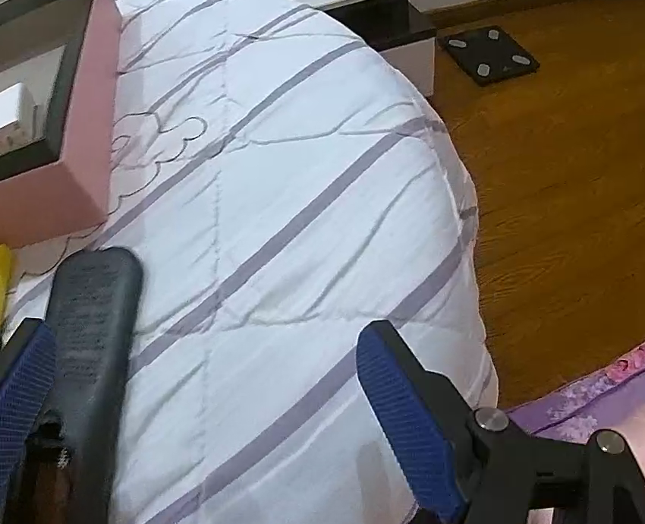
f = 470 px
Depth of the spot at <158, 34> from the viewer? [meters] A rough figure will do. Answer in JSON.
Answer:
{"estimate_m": 0.30}
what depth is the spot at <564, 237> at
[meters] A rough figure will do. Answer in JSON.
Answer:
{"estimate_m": 1.01}
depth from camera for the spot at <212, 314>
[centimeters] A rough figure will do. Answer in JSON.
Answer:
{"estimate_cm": 18}
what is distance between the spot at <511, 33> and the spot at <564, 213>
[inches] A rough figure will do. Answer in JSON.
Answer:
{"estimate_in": 30}
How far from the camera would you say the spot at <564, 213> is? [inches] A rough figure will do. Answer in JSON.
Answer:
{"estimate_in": 41}
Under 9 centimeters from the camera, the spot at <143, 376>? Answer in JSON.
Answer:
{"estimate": false}
